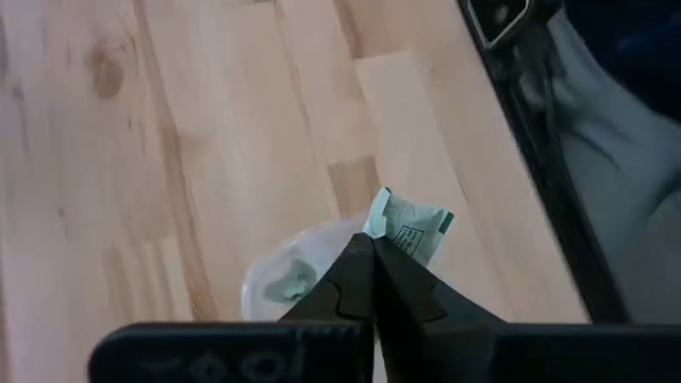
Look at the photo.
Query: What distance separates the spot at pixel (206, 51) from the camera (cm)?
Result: That's 22.6cm.
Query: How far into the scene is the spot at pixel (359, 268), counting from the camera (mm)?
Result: Maybe 81mm.
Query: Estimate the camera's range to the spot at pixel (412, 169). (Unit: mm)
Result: It's 222mm away.
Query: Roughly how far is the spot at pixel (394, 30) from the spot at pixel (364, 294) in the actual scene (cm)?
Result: Around 22.9cm.
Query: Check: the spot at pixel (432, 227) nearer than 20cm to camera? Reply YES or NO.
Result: YES
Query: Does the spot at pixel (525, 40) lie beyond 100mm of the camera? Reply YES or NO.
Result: YES
